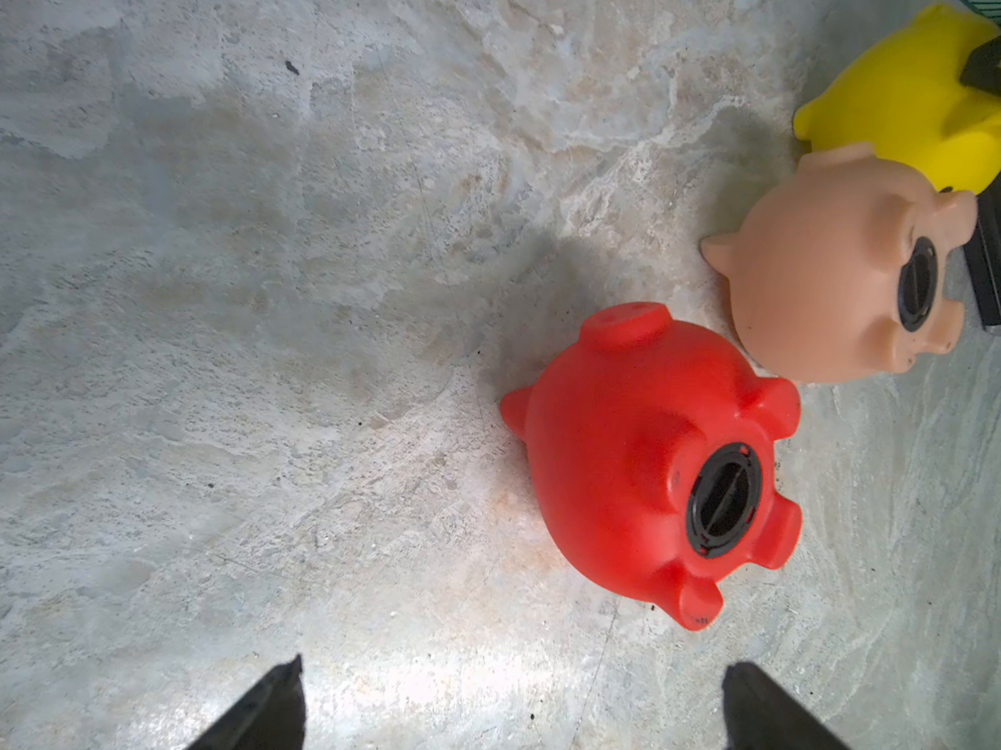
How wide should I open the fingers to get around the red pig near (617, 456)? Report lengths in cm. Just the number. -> 12.0
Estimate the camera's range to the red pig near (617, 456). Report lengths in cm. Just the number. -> 16.1
